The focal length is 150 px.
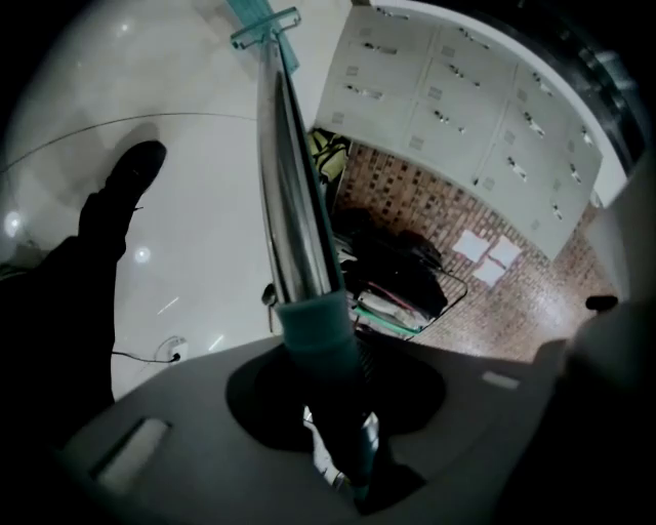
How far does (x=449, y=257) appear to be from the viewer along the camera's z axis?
44.86 inches

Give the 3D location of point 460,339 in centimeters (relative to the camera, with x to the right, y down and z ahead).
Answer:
(159.7, 95.9, 142.6)

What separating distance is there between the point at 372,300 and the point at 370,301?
0.74 inches

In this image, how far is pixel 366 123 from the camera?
0.63 metres

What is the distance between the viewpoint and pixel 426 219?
3.604ft

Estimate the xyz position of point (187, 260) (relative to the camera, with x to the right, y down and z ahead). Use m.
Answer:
(-0.531, -0.001, 0.458)

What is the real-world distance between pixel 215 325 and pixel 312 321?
100.1 cm

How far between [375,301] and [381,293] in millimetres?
79

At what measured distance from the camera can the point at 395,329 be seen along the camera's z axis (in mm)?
1182

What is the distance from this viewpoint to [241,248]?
715 millimetres

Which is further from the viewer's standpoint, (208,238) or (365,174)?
(365,174)

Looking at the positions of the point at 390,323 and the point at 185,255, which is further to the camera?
the point at 390,323

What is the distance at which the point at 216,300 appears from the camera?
27.21 inches

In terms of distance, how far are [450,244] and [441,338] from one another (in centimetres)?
121.9

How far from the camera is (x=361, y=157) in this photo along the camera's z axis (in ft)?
3.45

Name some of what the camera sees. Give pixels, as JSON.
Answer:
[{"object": "wire rack", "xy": [405, 276]}, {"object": "shiny pole", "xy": [289, 204]}]

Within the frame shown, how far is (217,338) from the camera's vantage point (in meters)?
0.80

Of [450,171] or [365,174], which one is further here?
[365,174]
